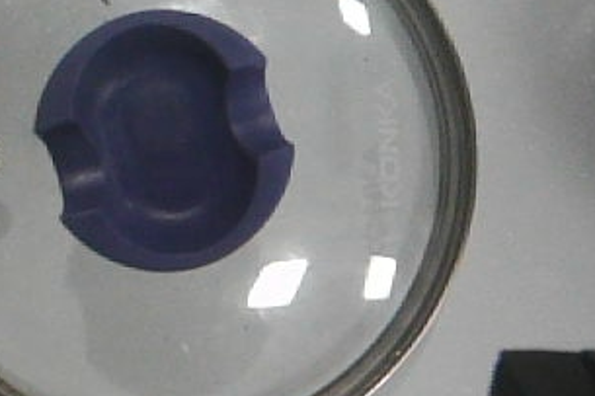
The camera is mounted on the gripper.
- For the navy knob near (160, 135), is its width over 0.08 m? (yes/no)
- no
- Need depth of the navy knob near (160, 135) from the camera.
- Its depth is about 23.3 cm.
